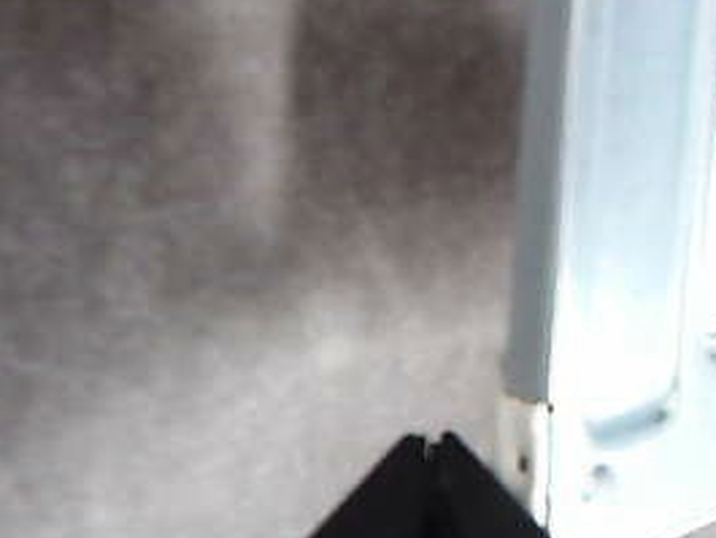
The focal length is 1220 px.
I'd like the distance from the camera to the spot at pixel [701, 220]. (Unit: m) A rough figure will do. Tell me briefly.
That's 0.13m.
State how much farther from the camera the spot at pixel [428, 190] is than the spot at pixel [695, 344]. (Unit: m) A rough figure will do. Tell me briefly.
Roughly 0.03m.
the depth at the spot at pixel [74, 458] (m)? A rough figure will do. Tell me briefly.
Around 0.14m.
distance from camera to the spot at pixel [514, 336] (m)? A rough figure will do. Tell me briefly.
Its depth is about 0.12m.
